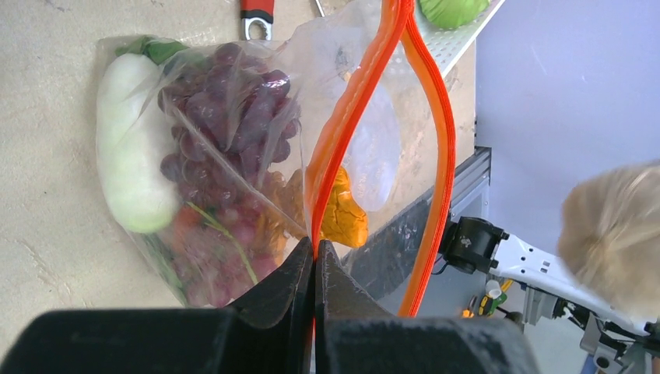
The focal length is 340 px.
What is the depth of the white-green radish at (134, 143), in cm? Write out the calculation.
Real span ~ 13.0 cm
Endpoints: (126, 54), (143, 233)
Span in the image = sqrt((143 - 126)**2 + (233 - 54)**2) = 180 px
Depth = focal length * real span / span in the image = 340 * 13.0 / 180 = 24.6 cm
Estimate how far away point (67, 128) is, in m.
0.25
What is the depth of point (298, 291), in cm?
8.8
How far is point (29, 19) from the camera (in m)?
0.23
